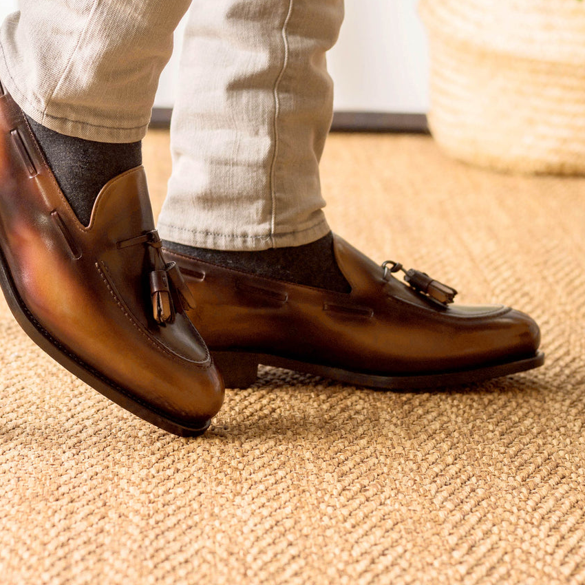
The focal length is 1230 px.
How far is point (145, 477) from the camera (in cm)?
74.6
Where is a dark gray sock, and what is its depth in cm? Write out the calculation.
Location: (280, 263)
Opposite edges: (164, 245), (344, 277)
Size in the image = √((344 - 164)² + (277 - 245)²) = 183 px
Real size ≈ 12.9 cm
Depth = focal length × real size / size in the image = 1230 × 12.9 / 183 = 86.7 cm
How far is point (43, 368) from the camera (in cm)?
88.5
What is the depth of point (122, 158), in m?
0.760
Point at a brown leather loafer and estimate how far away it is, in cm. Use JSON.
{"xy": [61, 255], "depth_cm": 74.4}
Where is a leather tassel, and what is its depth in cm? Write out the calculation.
Location: (161, 297)
Opposite edges: (157, 270), (166, 323)
Size in the image = √((166 - 157)² + (323 - 270)²) = 54 px
Real size ≈ 3.3 cm
Depth = focal length × real size / size in the image = 1230 × 3.3 / 54 = 75.2 cm
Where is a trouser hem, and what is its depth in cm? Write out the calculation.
Location: (243, 239)
Opposite edges: (163, 238), (330, 232)
Size in the image = √((330 - 163)² + (238 - 232)²) = 167 px
Real size ≈ 11.7 cm
Depth = focal length × real size / size in the image = 1230 × 11.7 / 167 = 86.2 cm
